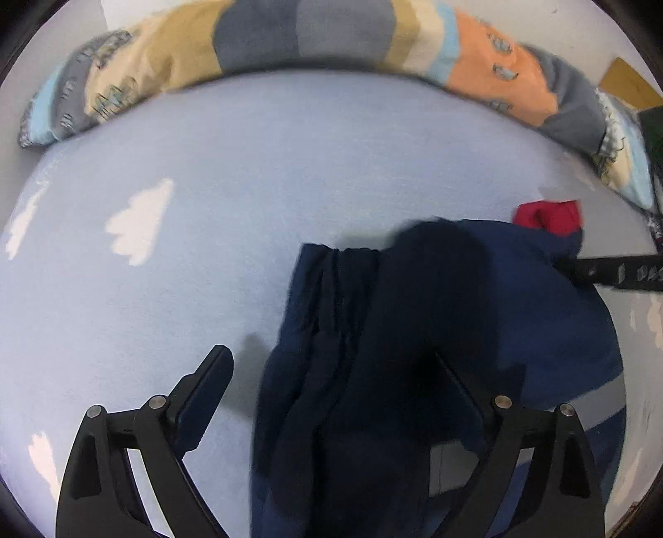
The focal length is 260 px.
greater camera distance (the surface at x=220, y=198, the surface at x=485, y=317): surface at x=220, y=198
the surface at x=187, y=277 or the surface at x=265, y=137 in front: surface at x=187, y=277
the surface at x=354, y=340 distance from viewpoint (inches): 4.3
distance the surface at x=399, y=73 to the surface at x=220, y=198 (inches): 10.5
depth of the surface at x=358, y=81 (inches): 9.3
depth of the surface at x=399, y=73 (inches): 9.2
